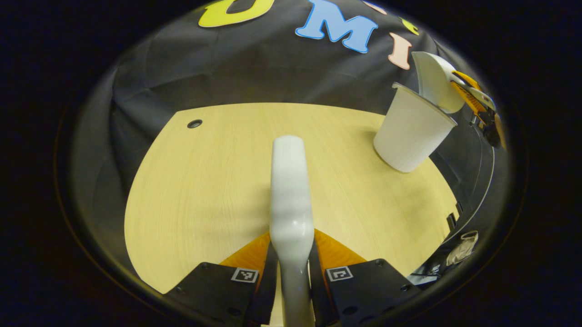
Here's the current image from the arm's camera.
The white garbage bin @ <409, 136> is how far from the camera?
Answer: The distance between the camera and the white garbage bin @ <409, 136> comes out to 27 centimeters.
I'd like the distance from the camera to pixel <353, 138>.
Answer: The distance from the camera to pixel <353, 138> is 39 centimeters.
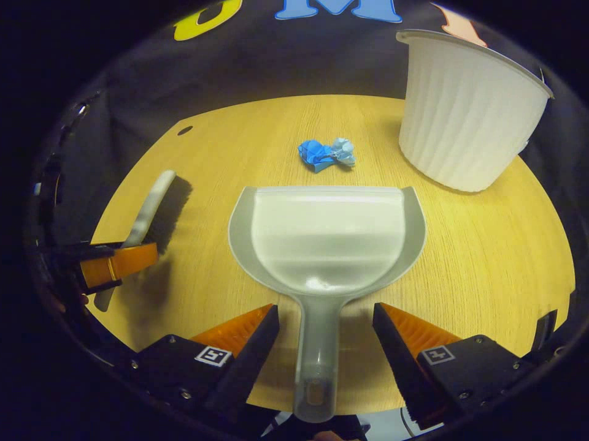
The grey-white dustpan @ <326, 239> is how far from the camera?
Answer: The distance between the camera and the grey-white dustpan @ <326, 239> comes out to 21 centimeters.
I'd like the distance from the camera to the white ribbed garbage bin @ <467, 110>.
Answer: The distance from the camera to the white ribbed garbage bin @ <467, 110> is 11 centimeters.
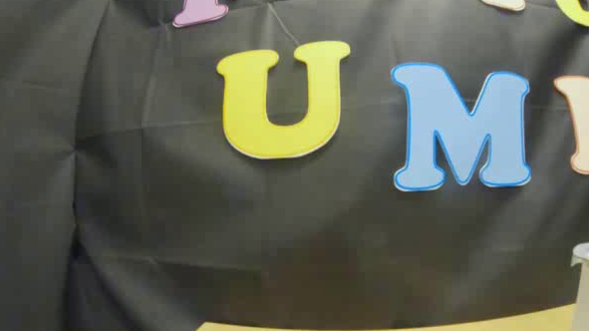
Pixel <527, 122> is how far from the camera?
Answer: The distance between the camera and pixel <527, 122> comes out to 60 centimeters.
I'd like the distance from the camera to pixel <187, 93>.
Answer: The distance from the camera to pixel <187, 93> is 77 centimeters.
